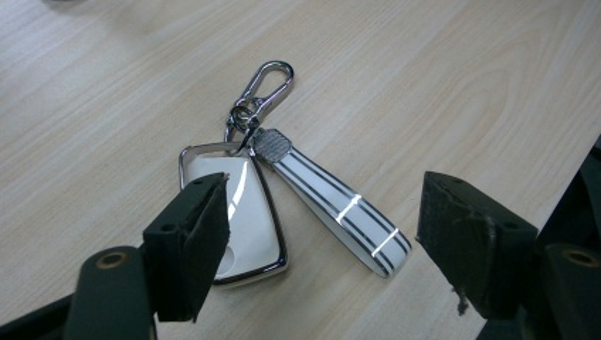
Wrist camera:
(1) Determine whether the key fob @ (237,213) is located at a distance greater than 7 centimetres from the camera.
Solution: Yes.
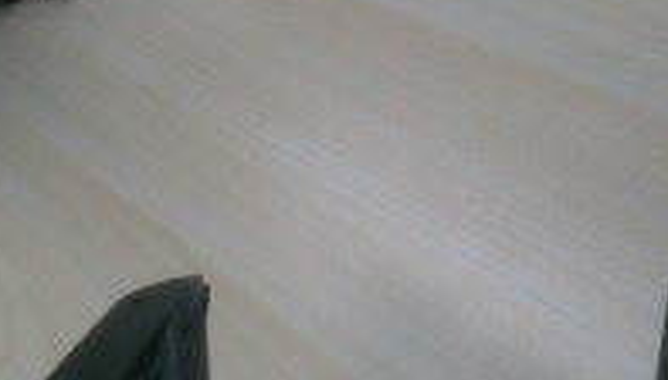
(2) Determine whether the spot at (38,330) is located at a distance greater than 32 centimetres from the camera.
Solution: No.
